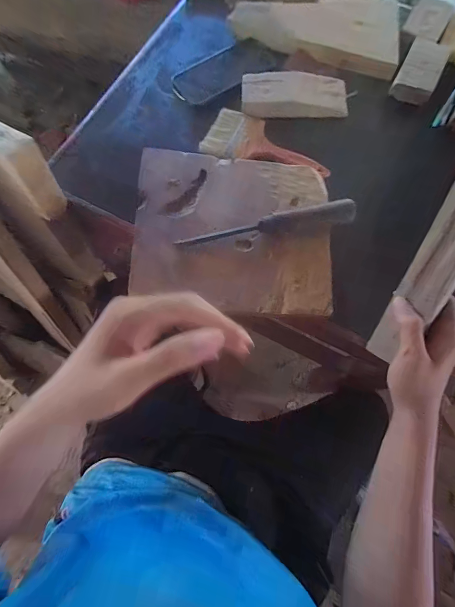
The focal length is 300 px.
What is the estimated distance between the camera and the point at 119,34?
2.841ft

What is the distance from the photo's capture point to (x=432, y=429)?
323 millimetres

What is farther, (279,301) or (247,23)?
(247,23)

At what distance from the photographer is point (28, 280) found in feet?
1.895

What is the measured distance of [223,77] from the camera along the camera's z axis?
499 millimetres

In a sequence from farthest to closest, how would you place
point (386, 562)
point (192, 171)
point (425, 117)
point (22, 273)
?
point (22, 273) → point (425, 117) → point (192, 171) → point (386, 562)

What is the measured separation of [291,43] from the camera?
0.501 meters

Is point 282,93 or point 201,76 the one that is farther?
point 201,76

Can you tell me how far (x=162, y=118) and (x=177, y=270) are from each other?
272 mm

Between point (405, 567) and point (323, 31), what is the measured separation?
73.0cm

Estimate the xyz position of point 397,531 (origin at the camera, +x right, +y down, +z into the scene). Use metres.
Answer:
(0.178, 0.239, 0.317)

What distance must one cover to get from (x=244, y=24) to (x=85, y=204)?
401mm

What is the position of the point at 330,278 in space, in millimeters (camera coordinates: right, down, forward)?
(130, -31, 382)

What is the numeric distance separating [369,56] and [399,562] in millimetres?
684

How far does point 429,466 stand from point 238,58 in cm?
64.8

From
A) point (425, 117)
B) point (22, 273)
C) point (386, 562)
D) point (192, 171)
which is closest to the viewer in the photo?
point (386, 562)

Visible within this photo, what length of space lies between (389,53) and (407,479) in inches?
23.95

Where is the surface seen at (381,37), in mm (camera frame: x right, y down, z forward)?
(246, -426, 484)

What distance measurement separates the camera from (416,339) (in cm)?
30.6

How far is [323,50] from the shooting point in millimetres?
497

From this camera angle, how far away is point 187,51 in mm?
514

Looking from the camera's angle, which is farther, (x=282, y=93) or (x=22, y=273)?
(x=22, y=273)

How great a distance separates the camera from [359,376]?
1.792 ft
